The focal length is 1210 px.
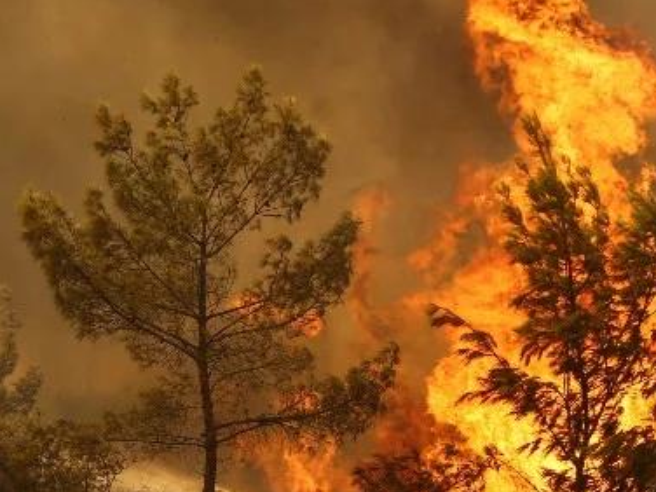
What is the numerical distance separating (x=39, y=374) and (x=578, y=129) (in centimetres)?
1666

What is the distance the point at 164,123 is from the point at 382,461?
6.35m

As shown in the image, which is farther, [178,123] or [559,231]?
[178,123]

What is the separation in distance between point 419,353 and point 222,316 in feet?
97.6

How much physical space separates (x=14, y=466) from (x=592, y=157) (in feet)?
65.2

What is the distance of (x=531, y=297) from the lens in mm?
16341

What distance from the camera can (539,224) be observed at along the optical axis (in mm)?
16372

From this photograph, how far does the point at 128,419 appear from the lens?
19.7m

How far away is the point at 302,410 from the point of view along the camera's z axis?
65.0 feet

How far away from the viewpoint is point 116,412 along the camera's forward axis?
65.0 feet

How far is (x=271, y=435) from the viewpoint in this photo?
20396 mm

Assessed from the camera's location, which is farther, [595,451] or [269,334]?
[269,334]

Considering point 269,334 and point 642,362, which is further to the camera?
point 269,334

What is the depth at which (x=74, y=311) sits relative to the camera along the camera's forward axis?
19436 millimetres

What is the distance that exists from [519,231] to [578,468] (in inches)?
123

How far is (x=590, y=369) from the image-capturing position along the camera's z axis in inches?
636

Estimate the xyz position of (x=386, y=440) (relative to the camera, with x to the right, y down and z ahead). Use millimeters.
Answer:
(1384, 4878, 31010)

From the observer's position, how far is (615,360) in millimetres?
16125

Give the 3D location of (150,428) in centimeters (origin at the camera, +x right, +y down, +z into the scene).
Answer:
(-293, 303, 1991)

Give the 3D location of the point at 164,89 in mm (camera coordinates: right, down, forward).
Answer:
(-2639, -2519, 19572)

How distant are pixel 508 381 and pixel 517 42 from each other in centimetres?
2097
